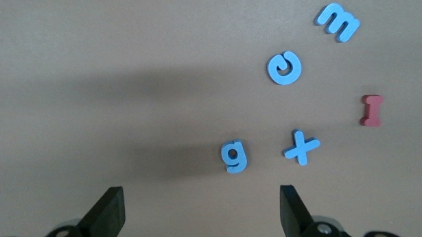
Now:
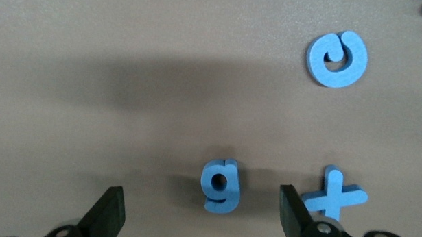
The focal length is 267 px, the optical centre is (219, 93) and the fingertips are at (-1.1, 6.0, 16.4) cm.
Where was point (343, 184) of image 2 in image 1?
[304, 138]
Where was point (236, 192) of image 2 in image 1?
[244, 157]
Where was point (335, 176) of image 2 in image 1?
[299, 134]
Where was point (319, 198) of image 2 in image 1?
[293, 150]
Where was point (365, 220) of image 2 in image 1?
[322, 156]
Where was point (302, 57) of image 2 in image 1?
[265, 70]
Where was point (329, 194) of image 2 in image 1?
[297, 146]
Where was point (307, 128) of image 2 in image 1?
[277, 110]
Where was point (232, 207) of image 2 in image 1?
[244, 167]
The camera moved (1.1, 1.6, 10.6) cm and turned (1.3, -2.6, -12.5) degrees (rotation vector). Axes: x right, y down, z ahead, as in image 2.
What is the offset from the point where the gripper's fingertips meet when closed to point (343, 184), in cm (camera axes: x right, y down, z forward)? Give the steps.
In image 1: (304, 138)
Lens distortion: small
Without the rotation = (304, 138) rotated by (-1.3, 2.6, 12.5) degrees = (305, 164)
Shift in x = 305 − 343 = -38 px
Pixels from centre = 305 − 219 = 86 px
Depth = (focal length × move right − pixels from centre × move ahead) / shift = (267 × 1.1 − 86 × 10.6) / (-38) = (293.7 − 911.6) / (-38) = -617.9 / (-38) = 16.3 cm
Right of the camera = (x − centre x) × depth / focal length = (343 − 219) × 16.3 / 267 = 7.6 cm
Down from the camera = (y − centre y) × depth / focal length = (184 − 93) × 16.3 / 267 = 5.6 cm
From the fingertips = (right, down, depth) − fingertips = (7.6, 5.6, 16.3) − (-1.1, 6.0, 16.4) = (8.7, -0.4, -0.1) cm
Between the fingers? no
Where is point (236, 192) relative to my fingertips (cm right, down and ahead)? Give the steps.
In image 1: (244, 157)
Lens distortion: small
Without the rotation = (244, 157) rotated by (-1.3, 2.6, 12.5) degrees = (241, 169)
Shift in y = 169 − 192 = -23 px
Pixels from centre = 169 − 93 = 76 px
Depth = (focal length × move down − pixels from centre × move ahead) / shift = (267 × 1.6 − 76 × 10.6) / (-23) = (427.2 − 805.6) / (-23) = -378.4 / (-23) = 16.5 cm
Right of the camera = (x − centre x) × depth / focal length = (236 − 219) × 16.5 / 267 = 1.1 cm
Down from the camera = (y − centre y) × depth / focal length = (192 − 93) × 16.5 / 267 = 6.1 cm
From the fingertips = (right, down, depth) − fingertips = (1.1, 6.1, 16.5) − (-1.1, 6.0, 16.4) = (2.2, 0.1, 0.1) cm
Between the fingers? maybe
